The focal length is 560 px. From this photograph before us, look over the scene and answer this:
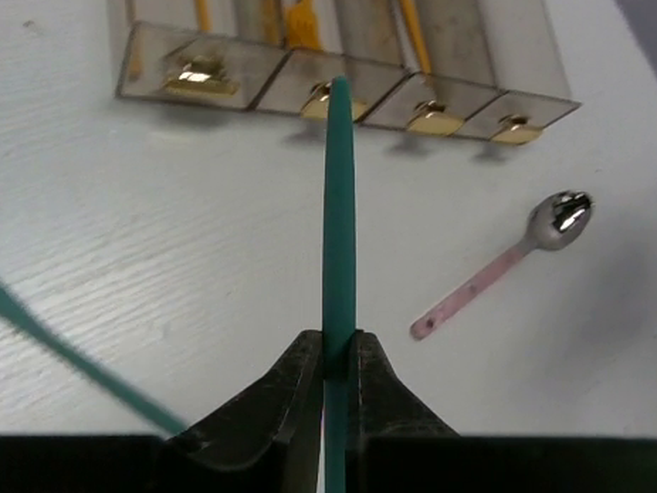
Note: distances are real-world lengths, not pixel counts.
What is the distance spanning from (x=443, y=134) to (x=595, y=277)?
0.648 feet

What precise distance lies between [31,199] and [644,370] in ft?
1.571

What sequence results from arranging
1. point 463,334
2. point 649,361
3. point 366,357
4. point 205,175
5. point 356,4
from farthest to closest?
1. point 649,361
2. point 356,4
3. point 463,334
4. point 205,175
5. point 366,357

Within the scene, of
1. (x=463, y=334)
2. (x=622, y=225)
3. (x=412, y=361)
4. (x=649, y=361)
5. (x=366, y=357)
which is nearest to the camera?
(x=366, y=357)

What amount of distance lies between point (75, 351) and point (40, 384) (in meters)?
0.021

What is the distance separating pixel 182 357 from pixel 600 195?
407 millimetres

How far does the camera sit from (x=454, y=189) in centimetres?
42.1

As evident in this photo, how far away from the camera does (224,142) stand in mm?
343

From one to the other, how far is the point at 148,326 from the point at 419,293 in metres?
0.177

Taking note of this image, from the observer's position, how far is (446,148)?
0.429 m

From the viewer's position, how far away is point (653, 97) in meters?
0.606

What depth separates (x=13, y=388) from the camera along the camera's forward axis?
0.255 m

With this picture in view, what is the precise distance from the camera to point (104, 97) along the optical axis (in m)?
0.318

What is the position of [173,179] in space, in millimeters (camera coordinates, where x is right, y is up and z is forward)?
(-87, 37, 321)

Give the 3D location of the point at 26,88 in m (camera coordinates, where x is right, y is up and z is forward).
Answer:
(-0.156, 0.081, 0.299)

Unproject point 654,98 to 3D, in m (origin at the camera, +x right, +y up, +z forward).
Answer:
(0.363, 0.164, 0.607)

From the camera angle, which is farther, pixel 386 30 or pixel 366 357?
pixel 386 30

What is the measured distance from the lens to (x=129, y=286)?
292 millimetres

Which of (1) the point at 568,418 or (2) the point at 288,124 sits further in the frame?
(1) the point at 568,418

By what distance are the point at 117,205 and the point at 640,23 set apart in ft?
2.177

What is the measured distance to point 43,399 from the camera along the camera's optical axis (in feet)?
0.849

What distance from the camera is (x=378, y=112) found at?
0.381m

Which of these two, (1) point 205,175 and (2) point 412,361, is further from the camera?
(2) point 412,361
